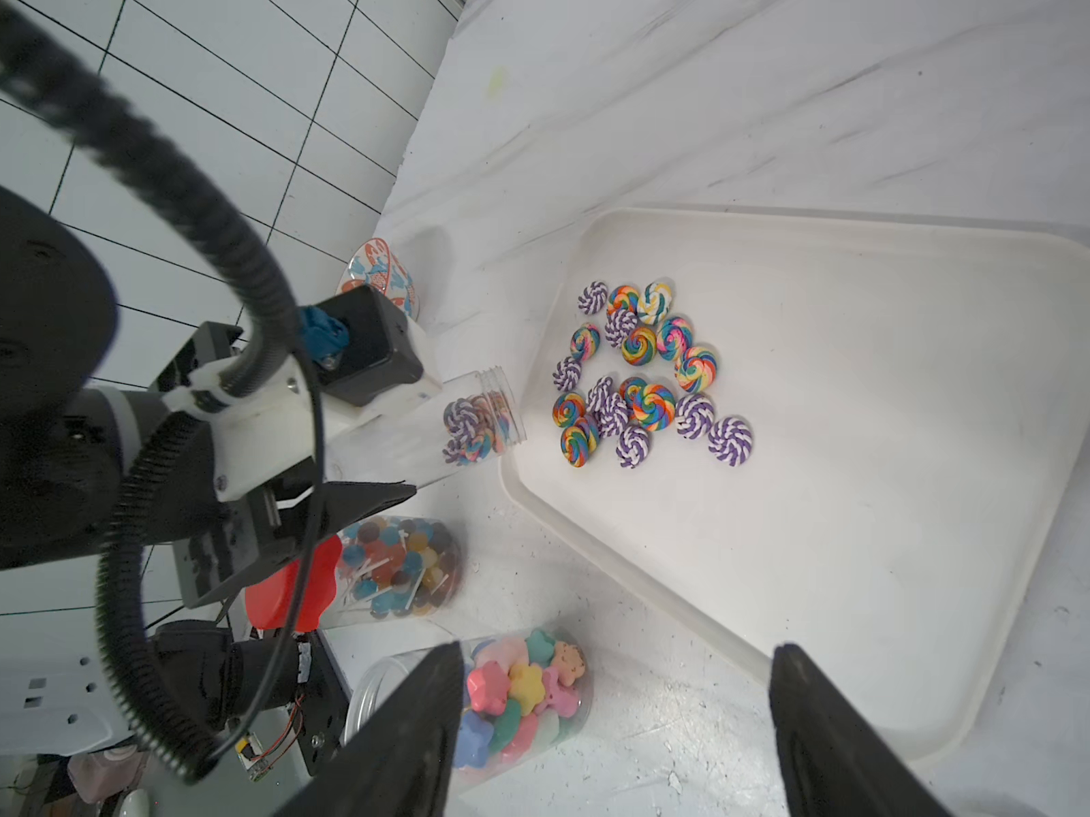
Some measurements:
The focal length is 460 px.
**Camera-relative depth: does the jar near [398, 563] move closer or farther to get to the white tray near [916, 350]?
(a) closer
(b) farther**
(a)

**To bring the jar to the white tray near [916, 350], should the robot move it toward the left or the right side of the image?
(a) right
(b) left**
(a)

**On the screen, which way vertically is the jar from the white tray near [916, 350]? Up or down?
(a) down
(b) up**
(a)

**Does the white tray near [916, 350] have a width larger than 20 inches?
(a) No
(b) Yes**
(a)

